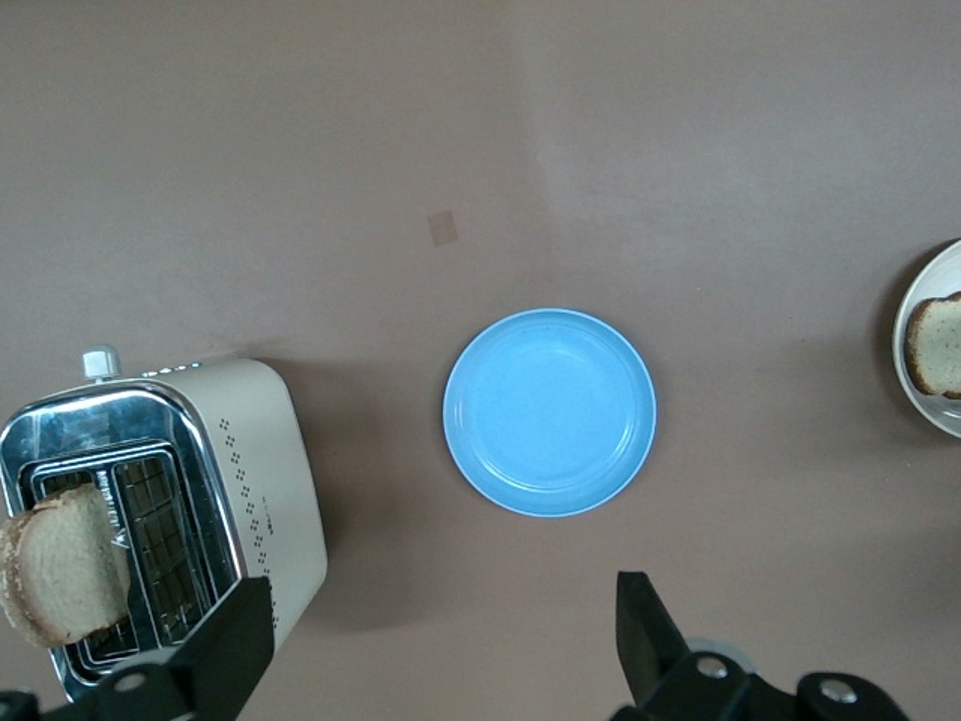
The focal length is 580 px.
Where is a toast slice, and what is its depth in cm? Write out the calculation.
Location: (65, 577)
Endpoints: (36, 505), (84, 636)
Size in pixels = √((84 - 36)² + (636 - 505)²) = 140 px
Physical size ≈ 9.5 cm
Depth = focal length × physical size / size in pixels = 580 × 9.5 / 140 = 39.4 cm
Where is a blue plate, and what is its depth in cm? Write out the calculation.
Location: (548, 398)
Endpoints: (443, 412), (655, 412)
Size in pixels = 655 - 443 = 212 px
Physical size ≈ 19.8 cm
Depth = focal length × physical size / size in pixels = 580 × 19.8 / 212 = 54.2 cm
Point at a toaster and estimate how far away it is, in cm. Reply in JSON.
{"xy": [191, 451], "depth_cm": 39.5}
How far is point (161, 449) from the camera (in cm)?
39.4
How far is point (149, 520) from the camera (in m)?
0.412
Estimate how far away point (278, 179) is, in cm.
55.2
